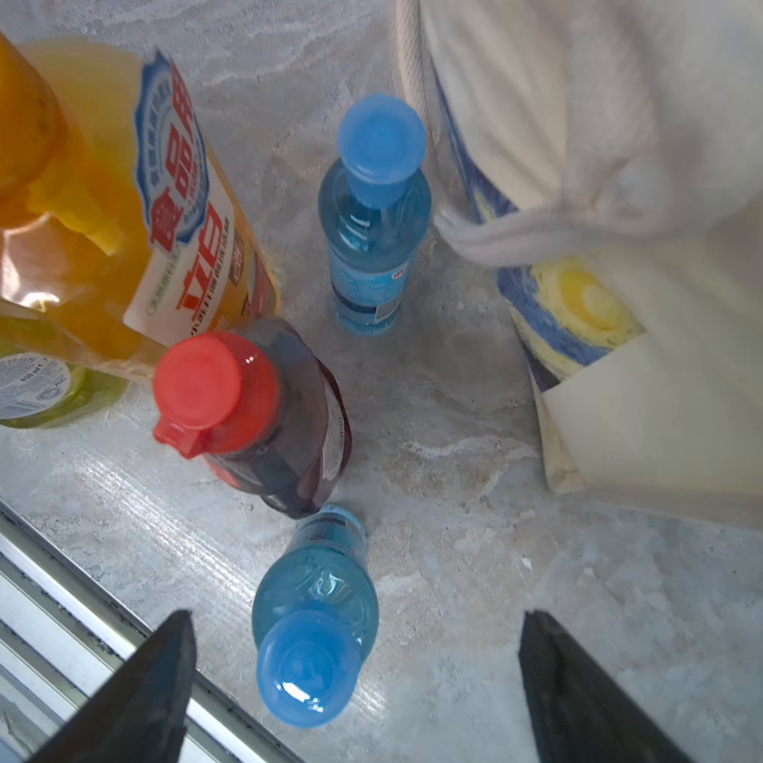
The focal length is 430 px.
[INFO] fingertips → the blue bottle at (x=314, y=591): 66 mm
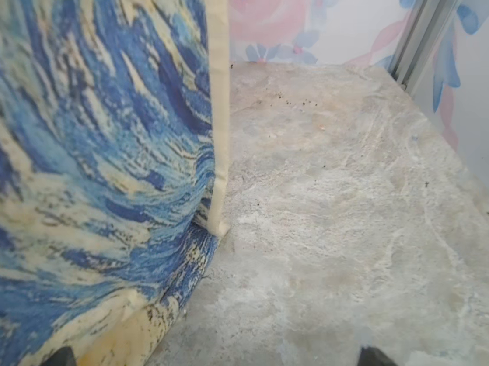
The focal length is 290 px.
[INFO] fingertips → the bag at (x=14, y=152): 85 mm
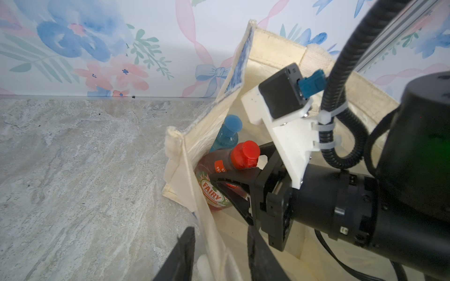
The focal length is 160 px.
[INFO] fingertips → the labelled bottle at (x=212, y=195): 183 mm
